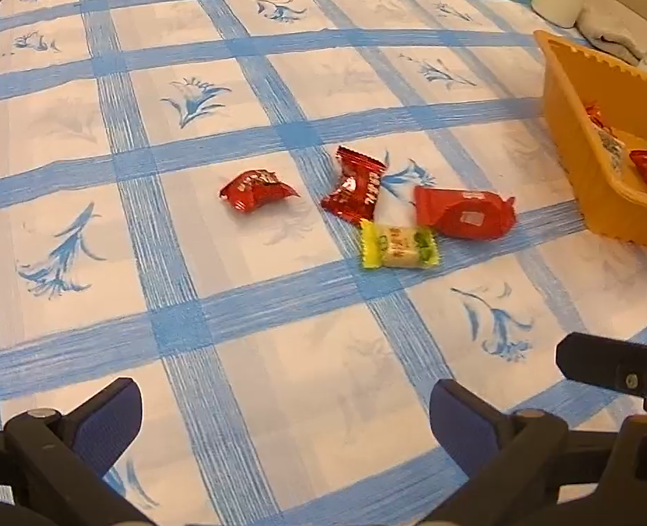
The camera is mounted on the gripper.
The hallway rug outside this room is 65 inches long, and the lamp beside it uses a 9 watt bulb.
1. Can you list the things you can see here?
Red wrapped candies, a yellow-green candy, an orange-yellow basket, a blue and white checked tablecloth and black gripper fingers.
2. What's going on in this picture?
A robot gripper is positioned over a table where a few wrapped items lie near a plastic basket.
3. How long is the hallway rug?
65 inches
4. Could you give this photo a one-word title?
Sweets
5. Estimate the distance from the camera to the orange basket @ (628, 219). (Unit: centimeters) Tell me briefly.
Estimated at 33.8 centimeters.
